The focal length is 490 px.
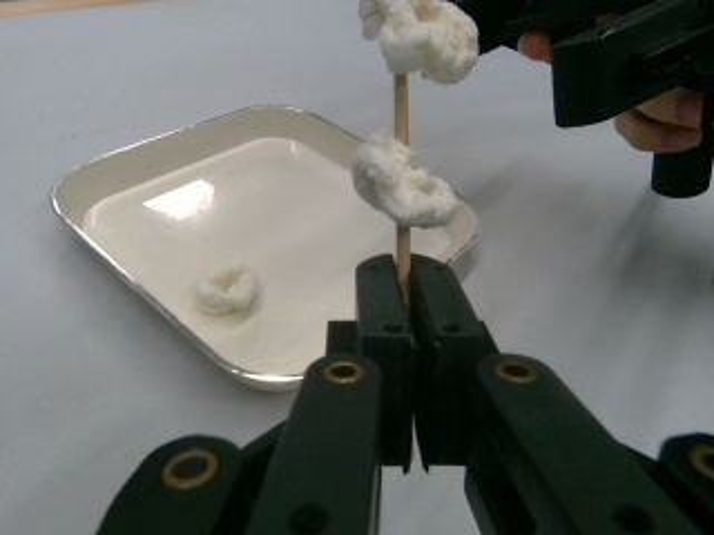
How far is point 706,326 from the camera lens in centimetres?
23.6

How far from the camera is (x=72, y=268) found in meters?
0.193

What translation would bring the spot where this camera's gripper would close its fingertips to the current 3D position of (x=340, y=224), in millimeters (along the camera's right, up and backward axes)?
(-16, 29, -128)

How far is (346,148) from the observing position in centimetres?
27.2

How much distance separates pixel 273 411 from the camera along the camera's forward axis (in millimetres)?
164

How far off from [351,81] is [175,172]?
0.618ft

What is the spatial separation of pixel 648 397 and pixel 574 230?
4.33 inches

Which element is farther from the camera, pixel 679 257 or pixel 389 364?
pixel 679 257

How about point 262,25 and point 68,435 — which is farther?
point 262,25

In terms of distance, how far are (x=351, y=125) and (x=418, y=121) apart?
0.179 feet

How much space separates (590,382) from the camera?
0.651 feet

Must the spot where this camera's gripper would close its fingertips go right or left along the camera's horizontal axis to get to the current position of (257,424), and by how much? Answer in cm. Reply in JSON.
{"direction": "left", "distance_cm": 4.0}

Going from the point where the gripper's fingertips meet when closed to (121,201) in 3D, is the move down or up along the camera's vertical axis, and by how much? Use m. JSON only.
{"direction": "up", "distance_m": 0.039}

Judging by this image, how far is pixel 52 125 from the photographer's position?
0.865 ft

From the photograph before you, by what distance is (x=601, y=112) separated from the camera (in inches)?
5.20

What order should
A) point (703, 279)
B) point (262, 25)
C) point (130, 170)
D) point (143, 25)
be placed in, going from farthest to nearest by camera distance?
point (262, 25), point (143, 25), point (703, 279), point (130, 170)

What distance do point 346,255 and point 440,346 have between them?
155 millimetres

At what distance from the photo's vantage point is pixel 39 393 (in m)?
0.154

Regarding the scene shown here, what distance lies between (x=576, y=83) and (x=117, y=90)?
0.926 ft

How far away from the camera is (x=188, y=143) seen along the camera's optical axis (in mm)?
251

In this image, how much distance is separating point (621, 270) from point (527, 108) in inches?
7.70

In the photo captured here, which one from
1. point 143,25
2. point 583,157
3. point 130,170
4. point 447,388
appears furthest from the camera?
point 143,25

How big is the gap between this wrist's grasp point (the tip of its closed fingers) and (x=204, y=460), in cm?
6.4

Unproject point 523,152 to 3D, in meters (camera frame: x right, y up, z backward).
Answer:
(0.116, 0.080, -0.340)

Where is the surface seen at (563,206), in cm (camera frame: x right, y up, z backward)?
(12.5, 3.7, -29.5)

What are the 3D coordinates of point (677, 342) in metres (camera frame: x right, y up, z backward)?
(0.147, -0.034, -0.224)

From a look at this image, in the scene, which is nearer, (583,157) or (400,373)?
(400,373)
